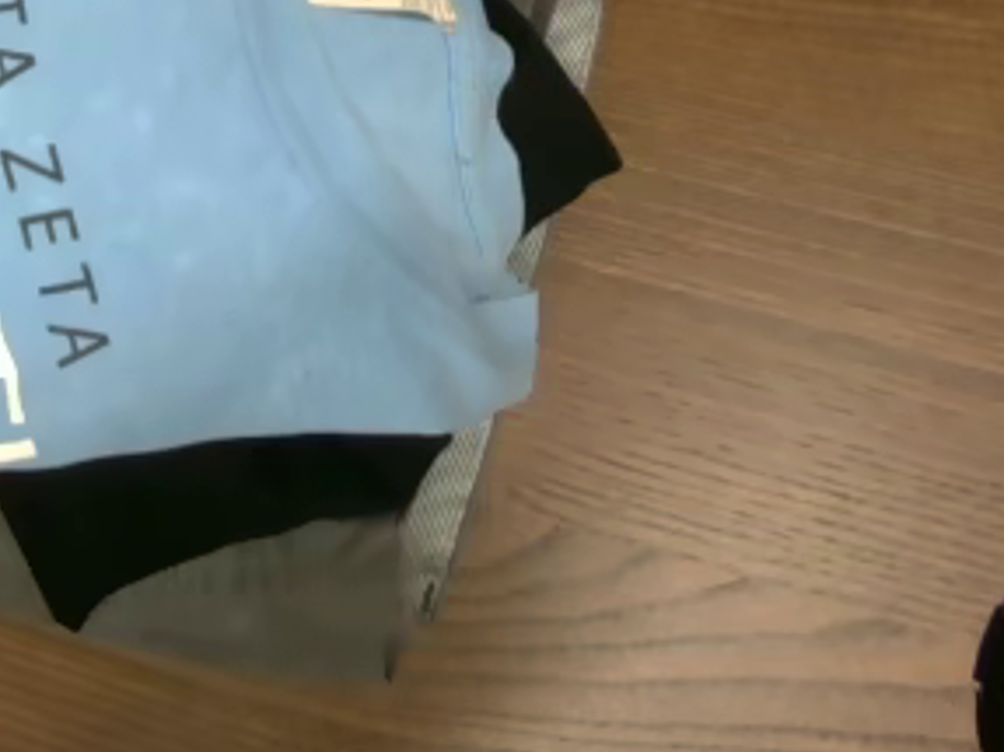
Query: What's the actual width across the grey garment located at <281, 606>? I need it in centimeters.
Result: 3.8
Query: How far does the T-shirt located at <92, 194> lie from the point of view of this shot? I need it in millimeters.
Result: 294
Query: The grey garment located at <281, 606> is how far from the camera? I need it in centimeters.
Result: 33.5
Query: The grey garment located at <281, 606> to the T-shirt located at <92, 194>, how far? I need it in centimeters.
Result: 13.4
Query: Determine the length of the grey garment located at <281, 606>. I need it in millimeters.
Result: 89
